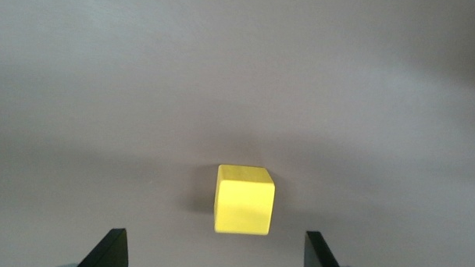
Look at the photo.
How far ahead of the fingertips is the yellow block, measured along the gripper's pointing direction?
102 millimetres
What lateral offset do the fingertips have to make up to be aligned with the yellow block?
19 millimetres to the right
